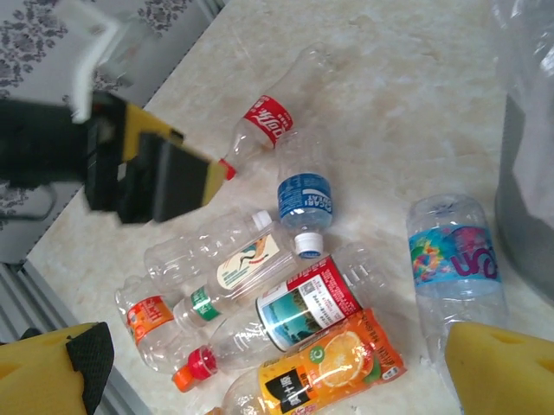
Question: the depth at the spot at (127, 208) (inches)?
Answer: about 8.8 inches

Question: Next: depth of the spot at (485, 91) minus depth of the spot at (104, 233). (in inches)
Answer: about -6.3 inches

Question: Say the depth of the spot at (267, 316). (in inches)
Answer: about 13.0 inches

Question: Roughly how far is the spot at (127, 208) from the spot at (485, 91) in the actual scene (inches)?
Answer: about 16.9 inches

